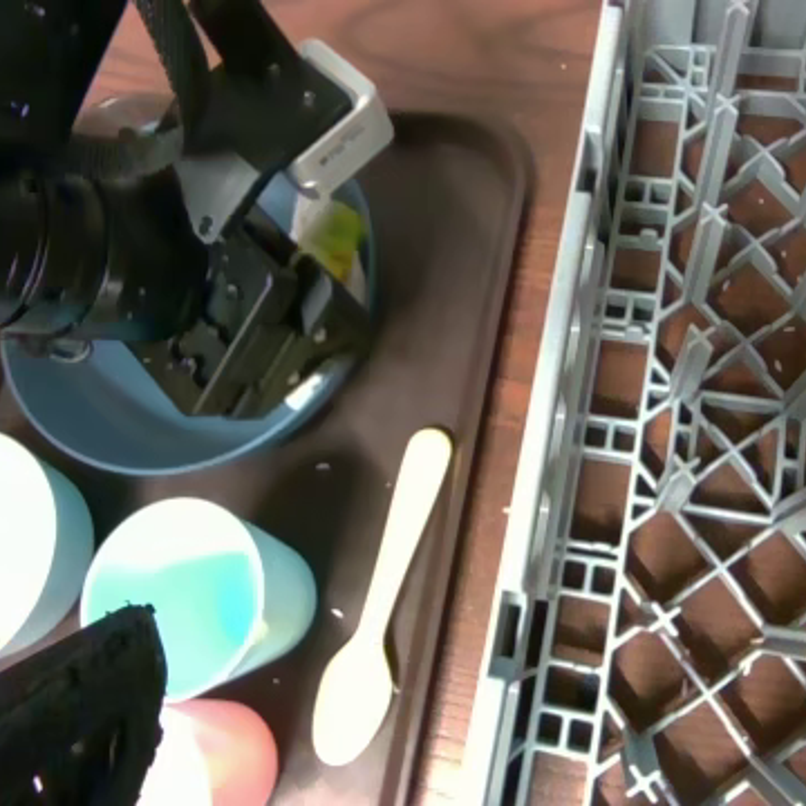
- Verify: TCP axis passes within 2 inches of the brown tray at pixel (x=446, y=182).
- yes
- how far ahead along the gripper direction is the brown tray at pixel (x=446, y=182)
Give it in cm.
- roughly 36.0 centimeters
